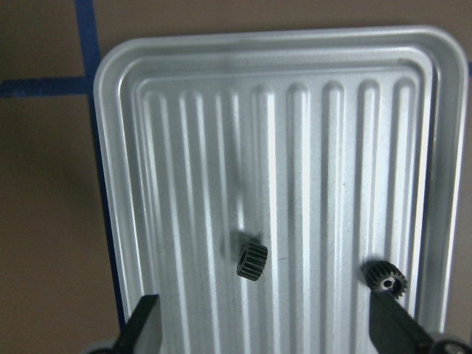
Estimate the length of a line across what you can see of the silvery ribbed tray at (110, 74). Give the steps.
Physical span ≈ 20.3 cm
Edges: (108, 198), (457, 188)
Span in pixels = √((457 - 108)² + (198 - 188)²) = 349 px
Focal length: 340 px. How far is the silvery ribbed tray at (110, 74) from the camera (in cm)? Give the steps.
Depth = focal length · physical span / span in pixels = 340 · 20.3 / 349 = 19.8 cm
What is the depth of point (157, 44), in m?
0.175
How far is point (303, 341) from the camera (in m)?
0.228
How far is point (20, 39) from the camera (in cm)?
18.4
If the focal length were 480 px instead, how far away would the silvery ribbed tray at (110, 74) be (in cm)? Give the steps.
Depth = focal length · physical span / span in pixels = 480 · 20.3 / 349 = 27.9 cm
